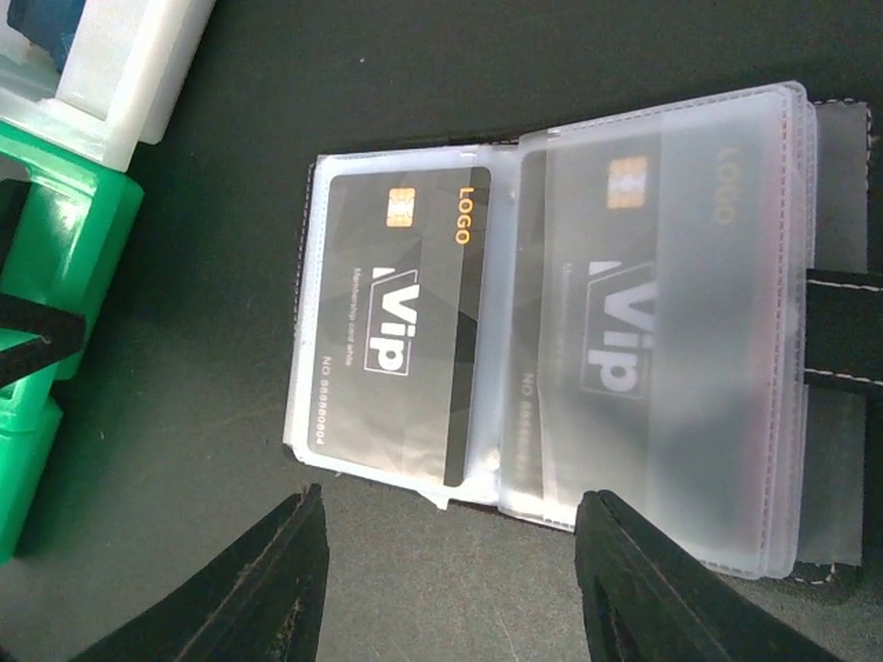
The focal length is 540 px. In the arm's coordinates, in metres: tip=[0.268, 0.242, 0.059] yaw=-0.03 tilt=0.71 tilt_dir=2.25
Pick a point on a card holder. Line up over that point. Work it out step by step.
Card holder: at (552, 317)
Going straight down, the gripper lands at: (532, 480)
Gap right in the image ≈ 0.007 m
Gap up in the image ≈ 0.038 m
Image right, in the arm's axes = (cos(yaw), sin(yaw)) = (cos(-0.03), sin(-0.03)) = (1.000, -0.030)
Image up, in the arm's axes = (-sin(yaw), cos(yaw)) = (0.030, 1.000)
Move = gap right · image right + gap up · image up = 0.007 · (1.000, -0.030) + 0.038 · (0.030, 1.000) = (0.008, 0.038) m
New position = tip + move = (0.268, 0.242) + (0.008, 0.038) = (0.276, 0.280) m
Distance to move = √(0.008² + 0.038²) = 0.039 m
Lined up before moving (within 0.02 m)? 0.039 ≥ 0.02, so no
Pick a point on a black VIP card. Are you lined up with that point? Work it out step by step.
Black VIP card: at (402, 317)
Going straight down, the gripper lands at: (532, 480)
Gap right in the image ≈ -0.037 m
Gap up in the image ≈ 0.041 m
Image right, in the arm's axes = (cos(yaw), sin(yaw)) = (cos(-0.03), sin(-0.03)) = (1.000, -0.030)
Image up, in the arm's axes = (-sin(yaw), cos(yaw)) = (0.030, 1.000)
Move = gap right · image right + gap up · image up = -0.037 · (1.000, -0.030) + 0.041 · (0.030, 1.000) = (-0.036, 0.042) m
New position = tip + move = (0.268, 0.242) + (-0.036, 0.042) = (0.232, 0.284) m
Distance to move = √((-0.036)² + 0.042²) = 0.055 m
Lined up (within 0.02 m)? 0.055 ≥ 0.02, so no
